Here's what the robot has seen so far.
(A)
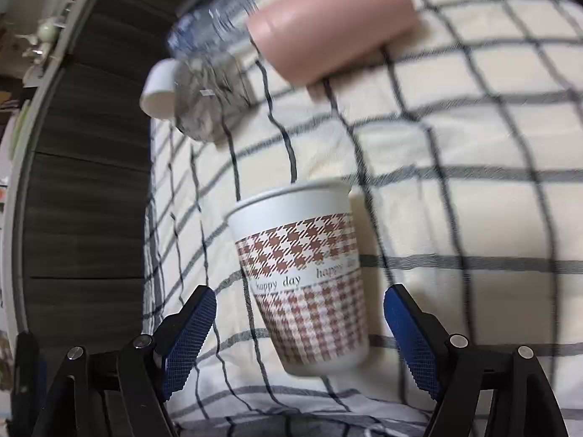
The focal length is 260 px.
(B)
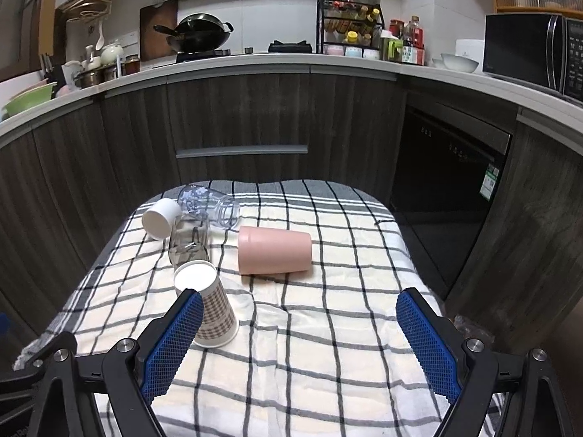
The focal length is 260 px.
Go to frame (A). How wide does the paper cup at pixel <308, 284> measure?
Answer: 0.056 meters
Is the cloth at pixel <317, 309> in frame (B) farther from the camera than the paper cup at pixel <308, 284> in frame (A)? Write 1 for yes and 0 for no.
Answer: 1
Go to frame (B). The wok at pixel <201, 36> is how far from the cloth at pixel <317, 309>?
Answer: 1.228 meters
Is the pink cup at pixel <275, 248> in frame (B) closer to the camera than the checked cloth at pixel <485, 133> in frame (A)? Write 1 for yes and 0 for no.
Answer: 0
